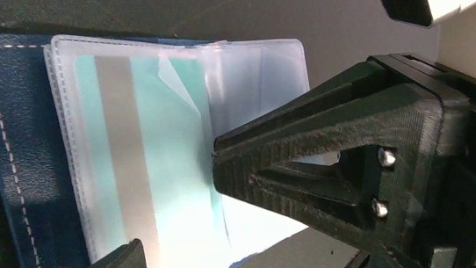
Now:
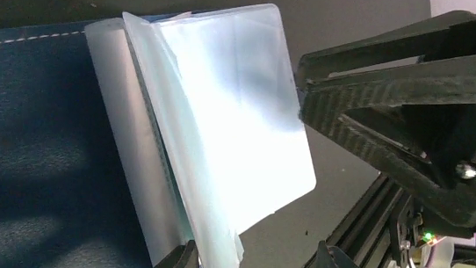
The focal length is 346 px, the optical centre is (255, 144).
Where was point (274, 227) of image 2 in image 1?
[303, 242]
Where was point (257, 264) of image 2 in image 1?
out of view
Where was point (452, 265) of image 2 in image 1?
out of view
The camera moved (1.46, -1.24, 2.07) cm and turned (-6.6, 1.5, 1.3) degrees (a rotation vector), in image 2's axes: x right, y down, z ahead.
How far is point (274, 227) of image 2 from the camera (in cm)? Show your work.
Same point in image 1: (303, 242)
Lens distortion: small
Corrected for the turn = (303, 242) rotated by (6.6, -1.5, -1.3) degrees = (294, 199)
Shift in y = 199 - 227 = -28 px
Pixels from centre = 199 - 144 = 55 px
Depth = (focal length * move down - pixels from centre * move ahead) / shift = (346 * (-1.24) - 55 * 2.07) / (-28) = (-429.04 - 113.85) / (-28) = -542.89 / (-28) = 19.4 cm
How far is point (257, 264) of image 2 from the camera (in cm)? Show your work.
Same point in image 1: out of view, so can't triangulate
Depth by eye: about 18.6 cm
